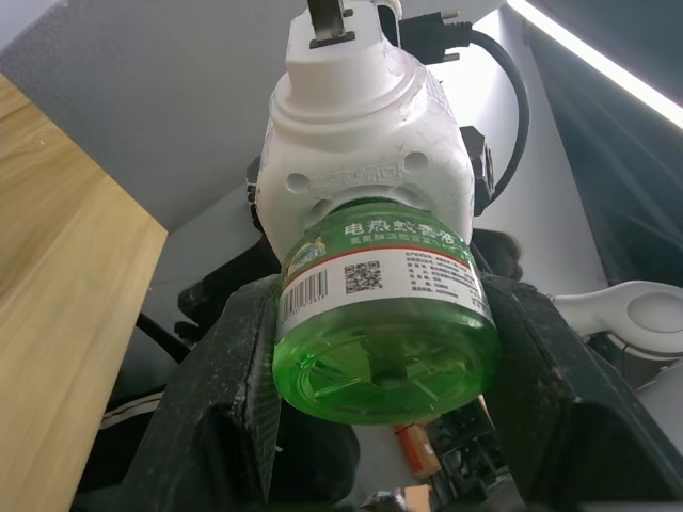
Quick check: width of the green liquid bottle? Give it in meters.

Probably around 0.036m.

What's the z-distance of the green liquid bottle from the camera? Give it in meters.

Maybe 0.065m.

